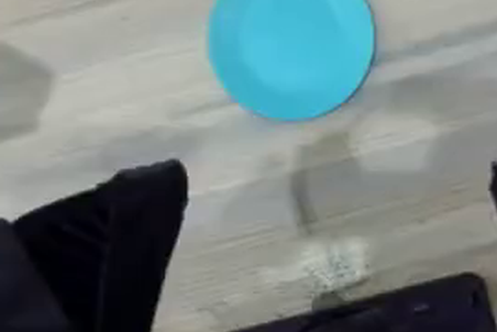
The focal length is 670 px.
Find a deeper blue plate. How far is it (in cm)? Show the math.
Position in the image: (292, 28)
Endpoints: (209, 37), (373, 37)
Size in pixels = 373 − 209 = 164 px
Actual size ≈ 11.3 cm
Distance = focal length × actual size / size in pixels = 670 × 11.3 / 164 = 46.2 cm
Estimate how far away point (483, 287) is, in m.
0.457
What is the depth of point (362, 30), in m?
0.462
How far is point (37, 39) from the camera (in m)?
0.471
